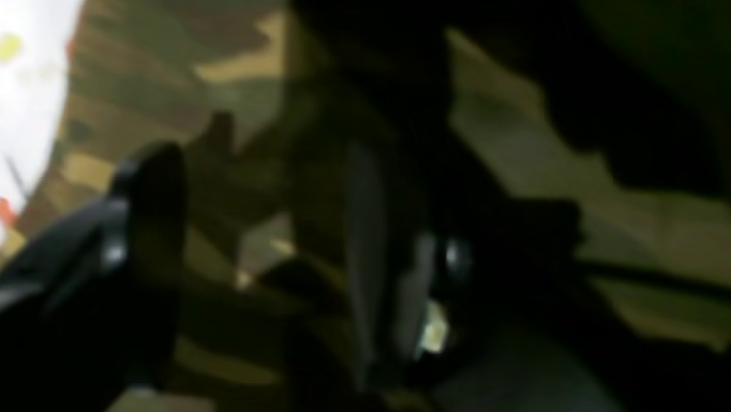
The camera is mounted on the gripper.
**Question:** What's the range from the camera to the spot at (271, 369)?
**Answer:** From the viewpoint of this photo, the spot at (271, 369) is 15.5 centimetres away.

**Question:** how far is the spot at (714, 196) from the spot at (257, 107) in real life
**Answer:** Straight-line distance, the spot at (257, 107) to the spot at (714, 196): 10.4 centimetres.

**Question:** Looking at this photo, is the spot at (714, 196) farther from the camera than the spot at (209, 146)?
**Answer:** No

**Question:** 7.1 centimetres — is the spot at (672, 320) closer than that to the camera?
**Answer:** No

